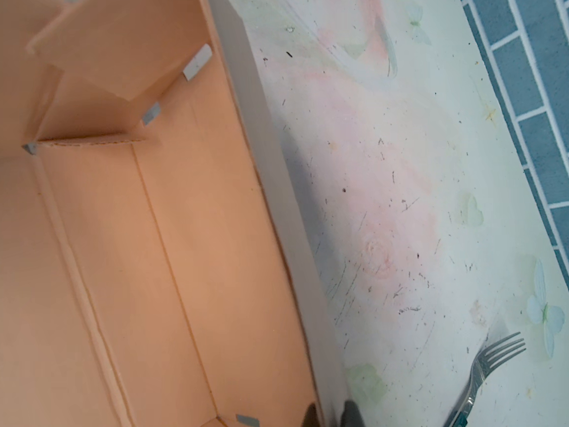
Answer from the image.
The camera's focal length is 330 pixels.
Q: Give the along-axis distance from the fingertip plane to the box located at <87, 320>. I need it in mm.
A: The box located at <87, 320>: 55 mm.
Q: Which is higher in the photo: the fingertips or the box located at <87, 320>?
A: The box located at <87, 320> is higher in the photo.
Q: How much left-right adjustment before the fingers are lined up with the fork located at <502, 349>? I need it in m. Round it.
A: Approximately 0.18 m to the right.
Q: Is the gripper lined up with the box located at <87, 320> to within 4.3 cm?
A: No.
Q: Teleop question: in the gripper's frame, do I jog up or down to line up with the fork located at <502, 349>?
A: Shift down.
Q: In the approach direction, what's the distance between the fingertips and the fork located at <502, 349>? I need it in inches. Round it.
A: 8 in in the pointing direction.
